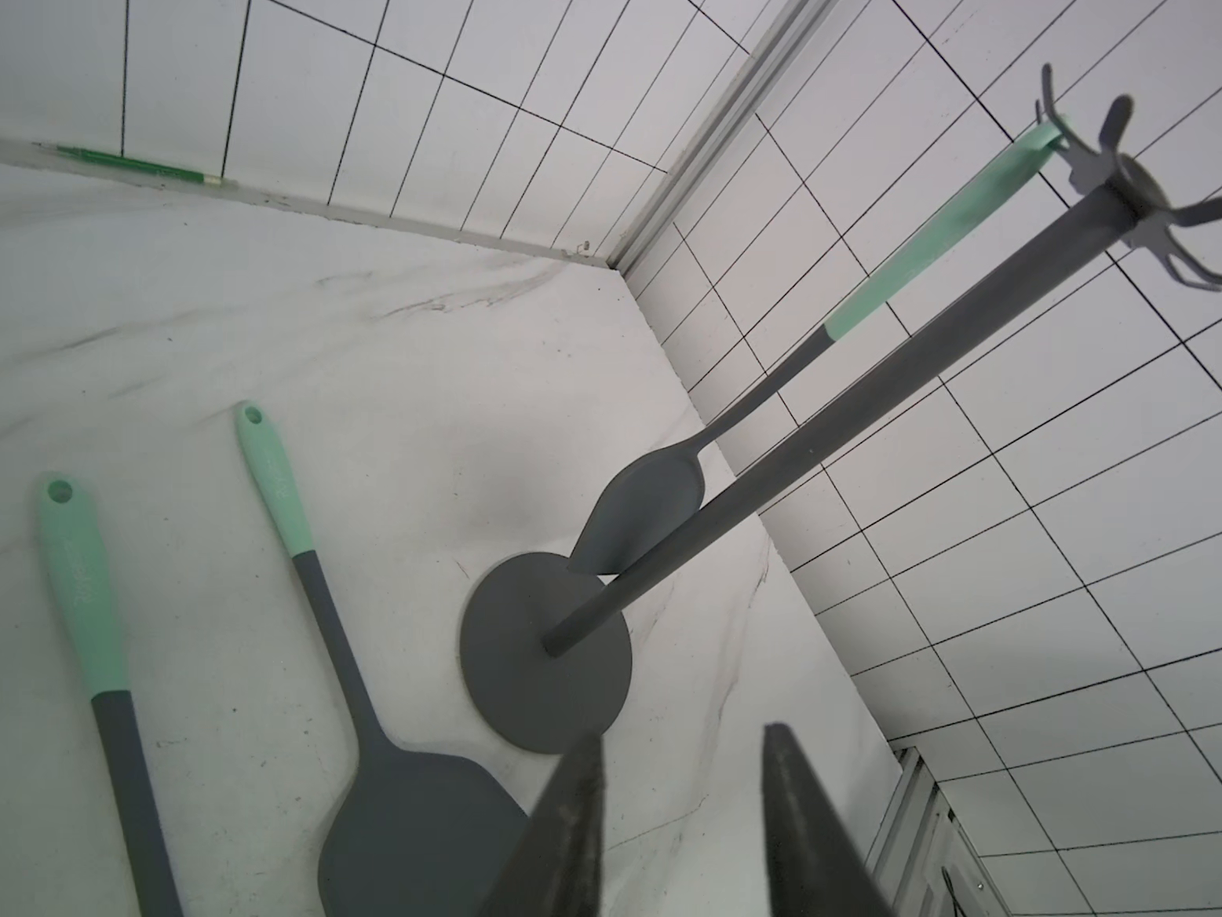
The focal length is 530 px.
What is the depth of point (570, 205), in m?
0.672
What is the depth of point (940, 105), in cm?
52.9
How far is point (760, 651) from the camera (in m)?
0.545
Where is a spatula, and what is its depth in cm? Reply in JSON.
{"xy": [427, 827], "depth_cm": 28.7}
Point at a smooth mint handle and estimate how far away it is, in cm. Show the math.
Position in the image: (260, 440)
Opposite edges: (241, 402), (307, 550)
Size in the image = sqrt((307 - 241)**2 + (550 - 402)**2) = 162 px
Actual size ~ 10.2 cm
Depth = focal length * actual size / size in the image = 530 * 10.2 / 162 = 33.4 cm
